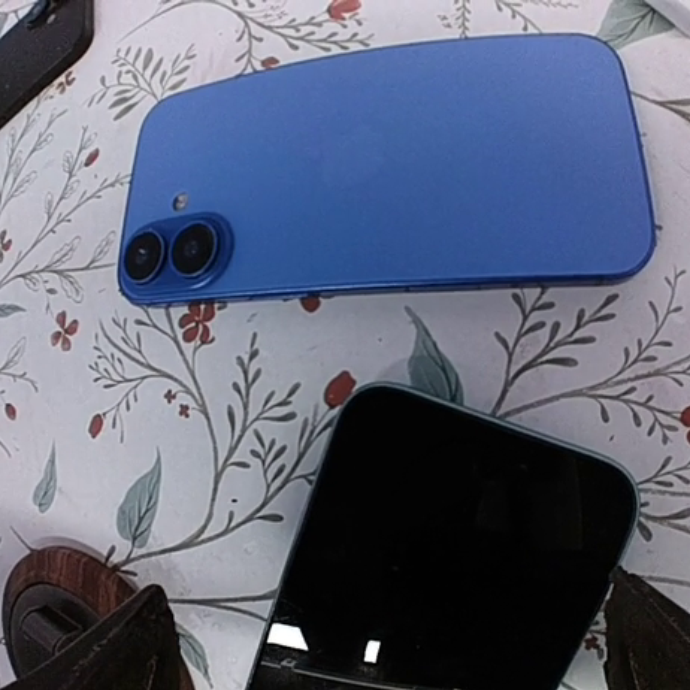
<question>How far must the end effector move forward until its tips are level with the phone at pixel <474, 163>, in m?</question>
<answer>0.063 m</answer>
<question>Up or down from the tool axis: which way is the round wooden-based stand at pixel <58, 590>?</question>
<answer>Down</answer>
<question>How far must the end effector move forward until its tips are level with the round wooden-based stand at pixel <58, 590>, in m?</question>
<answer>0.023 m</answer>
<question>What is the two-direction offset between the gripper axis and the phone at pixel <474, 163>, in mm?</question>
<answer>21 mm to the right, then 80 mm up</answer>
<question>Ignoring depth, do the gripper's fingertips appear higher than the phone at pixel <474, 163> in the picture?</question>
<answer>No</answer>
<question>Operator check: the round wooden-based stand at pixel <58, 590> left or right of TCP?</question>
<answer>Left</answer>
